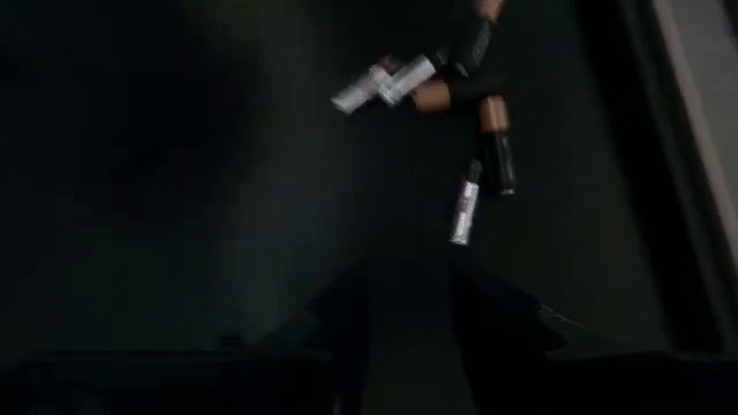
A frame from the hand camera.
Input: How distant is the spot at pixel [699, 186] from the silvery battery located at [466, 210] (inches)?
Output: 4.3 in
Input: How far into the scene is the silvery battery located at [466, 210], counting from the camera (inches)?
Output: 7.6 in
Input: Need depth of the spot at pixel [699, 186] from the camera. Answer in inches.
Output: 7.0 in
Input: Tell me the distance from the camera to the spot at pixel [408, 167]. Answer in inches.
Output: 7.9 in
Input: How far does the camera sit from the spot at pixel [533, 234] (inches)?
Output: 7.7 in
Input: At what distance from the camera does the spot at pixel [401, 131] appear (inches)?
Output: 8.0 in
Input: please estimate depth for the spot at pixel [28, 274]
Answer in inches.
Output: 7.7 in
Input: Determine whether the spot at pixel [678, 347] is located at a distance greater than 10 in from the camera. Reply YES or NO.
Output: NO
